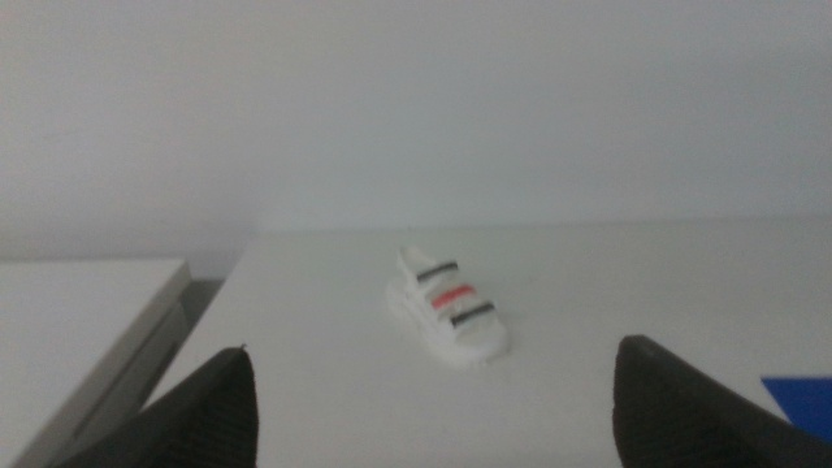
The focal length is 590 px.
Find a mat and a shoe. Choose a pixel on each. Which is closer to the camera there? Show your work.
Mat: at (800, 403), depth ≈ 37.5 cm
Shoe: at (447, 308), depth ≈ 43.5 cm
Comparison: 37.5 < 43.5
Closer to the camera: mat
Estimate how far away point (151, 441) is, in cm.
8.1
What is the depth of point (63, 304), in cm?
53.7
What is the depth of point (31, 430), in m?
0.38
